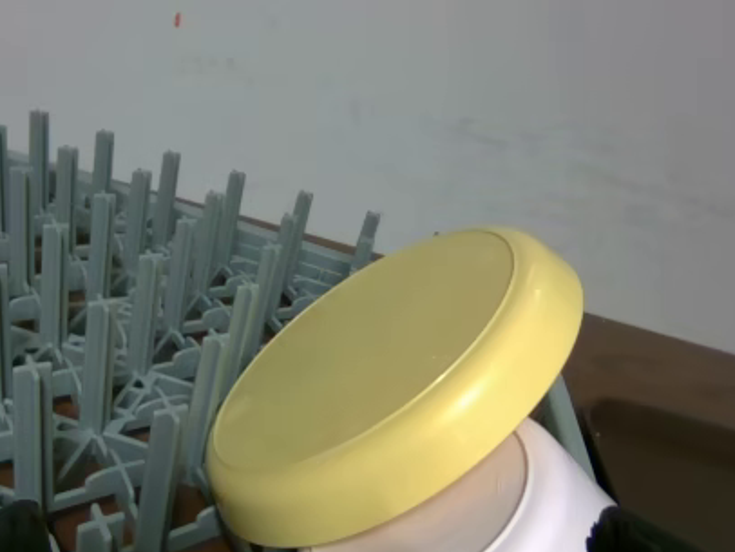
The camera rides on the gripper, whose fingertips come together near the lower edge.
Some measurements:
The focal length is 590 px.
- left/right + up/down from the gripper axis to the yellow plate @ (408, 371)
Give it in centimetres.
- right 3.1 centimetres and down 3.1 centimetres
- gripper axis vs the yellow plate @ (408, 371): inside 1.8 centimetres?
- no
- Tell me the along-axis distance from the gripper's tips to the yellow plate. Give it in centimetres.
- roughly 10.5 centimetres
